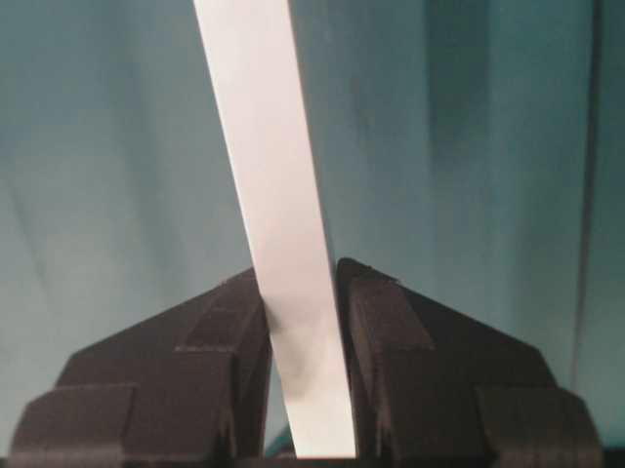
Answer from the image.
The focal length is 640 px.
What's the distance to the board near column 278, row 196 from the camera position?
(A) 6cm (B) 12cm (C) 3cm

B

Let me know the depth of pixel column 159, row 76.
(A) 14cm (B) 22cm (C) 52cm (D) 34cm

D

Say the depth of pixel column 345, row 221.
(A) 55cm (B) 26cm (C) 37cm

C

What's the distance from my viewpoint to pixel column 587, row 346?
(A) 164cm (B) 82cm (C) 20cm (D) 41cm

D

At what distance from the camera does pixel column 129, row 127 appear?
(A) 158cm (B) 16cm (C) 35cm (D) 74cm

C

